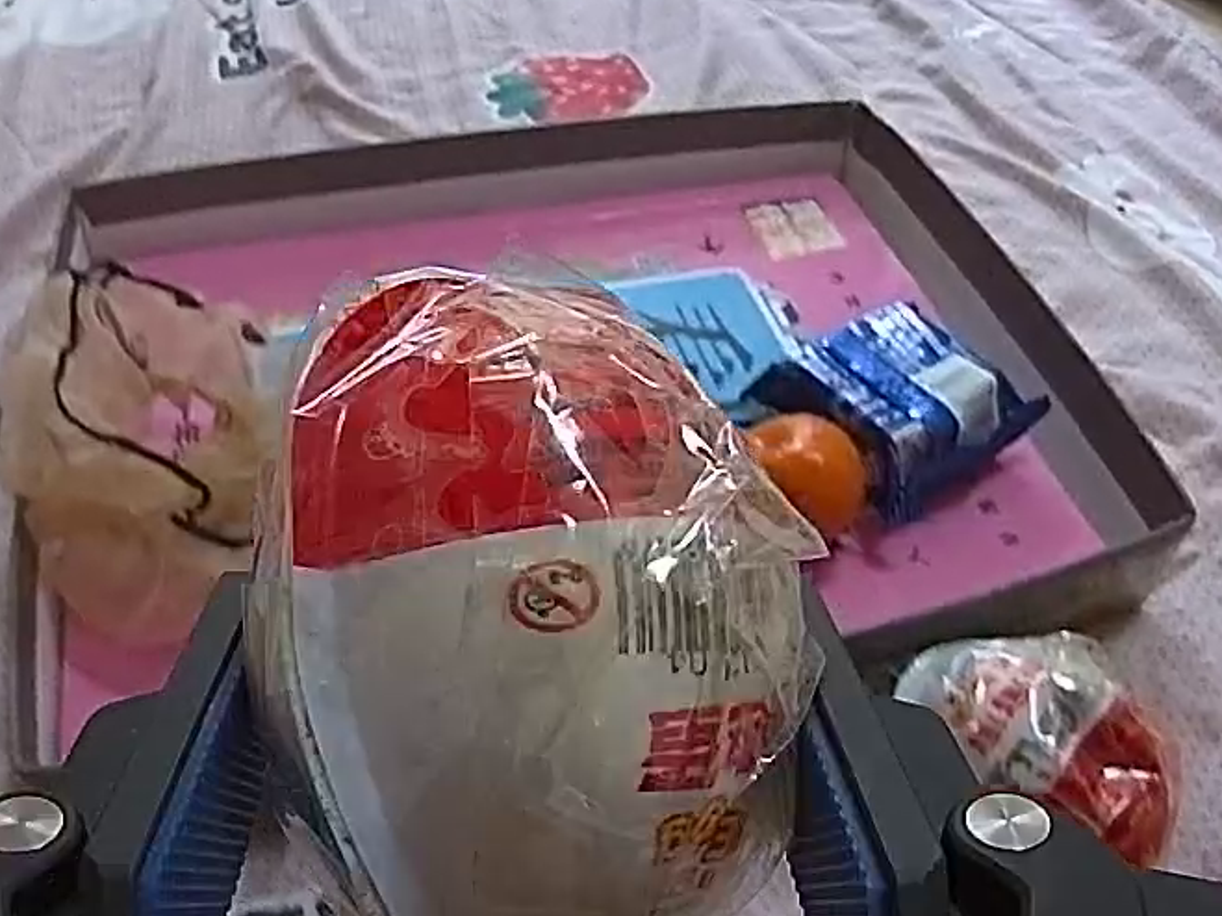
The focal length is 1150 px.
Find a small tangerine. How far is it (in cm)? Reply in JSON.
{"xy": [811, 468], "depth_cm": 28.3}
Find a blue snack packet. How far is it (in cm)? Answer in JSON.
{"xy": [918, 408], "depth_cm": 30.0}
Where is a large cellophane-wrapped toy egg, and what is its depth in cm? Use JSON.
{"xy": [538, 668], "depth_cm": 8.0}
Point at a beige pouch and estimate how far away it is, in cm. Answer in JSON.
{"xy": [130, 464], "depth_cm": 25.8}
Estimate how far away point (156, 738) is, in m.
0.087
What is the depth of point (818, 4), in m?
0.551
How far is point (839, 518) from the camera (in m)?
0.284
